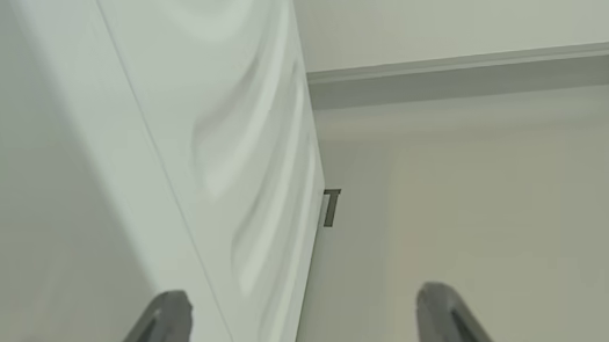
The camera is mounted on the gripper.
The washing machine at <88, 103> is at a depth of 24.1 cm.
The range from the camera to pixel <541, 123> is 75.6 cm.
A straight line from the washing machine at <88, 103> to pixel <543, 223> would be 52.5 cm long.
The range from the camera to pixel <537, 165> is 69.6 cm.
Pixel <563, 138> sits 72.7 cm from the camera.
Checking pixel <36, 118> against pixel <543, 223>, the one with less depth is pixel <36, 118>.
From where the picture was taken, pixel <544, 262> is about 58.1 cm away.
